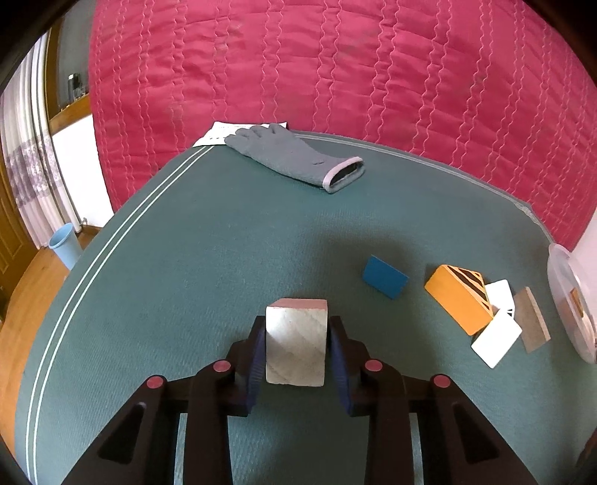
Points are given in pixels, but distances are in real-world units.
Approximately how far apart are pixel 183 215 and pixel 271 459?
0.687 feet

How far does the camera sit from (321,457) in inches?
3.36

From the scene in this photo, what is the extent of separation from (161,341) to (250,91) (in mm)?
422

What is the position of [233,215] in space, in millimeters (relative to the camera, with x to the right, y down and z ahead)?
(-62, -43, 203)

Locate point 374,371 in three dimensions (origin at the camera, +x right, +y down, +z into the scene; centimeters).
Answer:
(2.7, 4.0, 7.4)

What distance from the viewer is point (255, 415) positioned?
9.9 centimetres

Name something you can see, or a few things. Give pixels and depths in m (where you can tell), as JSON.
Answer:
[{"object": "brown slab", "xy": [531, 318]}, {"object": "blue block", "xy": [385, 277], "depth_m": 0.148}, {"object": "green desk", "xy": [209, 261], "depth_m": 0.164}, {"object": "grey glove", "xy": [294, 157], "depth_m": 0.256}]

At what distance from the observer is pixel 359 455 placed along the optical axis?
0.281 ft

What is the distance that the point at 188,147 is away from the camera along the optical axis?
409 mm

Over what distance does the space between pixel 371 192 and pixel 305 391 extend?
21.8 cm

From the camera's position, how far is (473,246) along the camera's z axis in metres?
0.207

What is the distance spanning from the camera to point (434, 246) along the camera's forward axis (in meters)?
0.198

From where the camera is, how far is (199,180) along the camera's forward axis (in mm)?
242

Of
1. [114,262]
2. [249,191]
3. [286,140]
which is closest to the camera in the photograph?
[114,262]

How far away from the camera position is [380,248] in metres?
0.188

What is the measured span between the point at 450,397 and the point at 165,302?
0.544 ft

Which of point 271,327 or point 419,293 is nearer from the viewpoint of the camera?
point 271,327

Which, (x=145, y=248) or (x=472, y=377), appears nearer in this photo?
(x=472, y=377)
